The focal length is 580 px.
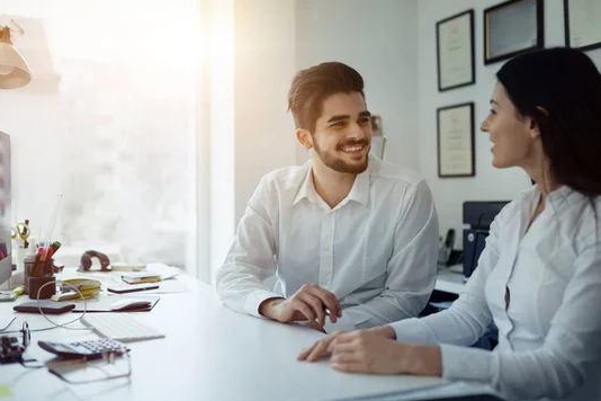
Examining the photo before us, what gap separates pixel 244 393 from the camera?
934mm

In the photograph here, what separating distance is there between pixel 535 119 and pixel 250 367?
0.80 meters

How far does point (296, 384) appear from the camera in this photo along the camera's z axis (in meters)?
0.97

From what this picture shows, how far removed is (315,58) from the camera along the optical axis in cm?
321

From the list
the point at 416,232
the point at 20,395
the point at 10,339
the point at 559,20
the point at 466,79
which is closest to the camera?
the point at 20,395

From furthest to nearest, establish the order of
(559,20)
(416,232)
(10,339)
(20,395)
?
(559,20)
(416,232)
(10,339)
(20,395)

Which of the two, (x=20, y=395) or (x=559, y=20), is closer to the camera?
(x=20, y=395)

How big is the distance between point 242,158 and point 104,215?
84 centimetres

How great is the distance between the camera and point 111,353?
44.1 inches

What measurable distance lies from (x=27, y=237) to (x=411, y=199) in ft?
4.97

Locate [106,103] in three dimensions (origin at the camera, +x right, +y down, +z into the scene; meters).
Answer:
(-1.04, -0.52, 3.12)

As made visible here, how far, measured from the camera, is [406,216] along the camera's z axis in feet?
6.02

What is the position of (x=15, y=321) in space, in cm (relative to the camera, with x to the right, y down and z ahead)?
(-75, 32, 153)

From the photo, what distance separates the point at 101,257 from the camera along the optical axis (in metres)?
2.47

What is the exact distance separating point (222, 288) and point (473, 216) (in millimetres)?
1383

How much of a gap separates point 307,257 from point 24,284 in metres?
0.98

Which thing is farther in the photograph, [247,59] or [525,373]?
[247,59]

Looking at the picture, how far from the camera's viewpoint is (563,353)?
3.47 feet

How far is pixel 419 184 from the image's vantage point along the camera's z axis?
6.17 ft

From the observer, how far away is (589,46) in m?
2.40

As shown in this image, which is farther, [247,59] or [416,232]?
[247,59]

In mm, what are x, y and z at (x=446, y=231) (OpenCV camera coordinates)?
(813, 172, 3271)

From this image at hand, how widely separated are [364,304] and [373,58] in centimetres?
200
